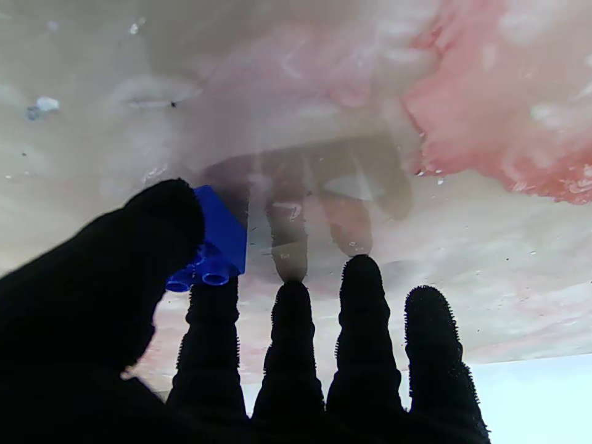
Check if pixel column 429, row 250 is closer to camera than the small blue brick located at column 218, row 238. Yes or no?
no

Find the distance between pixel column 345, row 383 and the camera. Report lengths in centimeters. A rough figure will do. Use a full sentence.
The z-distance from the camera to pixel column 345, row 383 is 12 cm.

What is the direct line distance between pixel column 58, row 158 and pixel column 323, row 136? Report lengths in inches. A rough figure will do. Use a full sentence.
Measured point to point, pixel column 58, row 158 and pixel column 323, row 136 are 3 in apart.

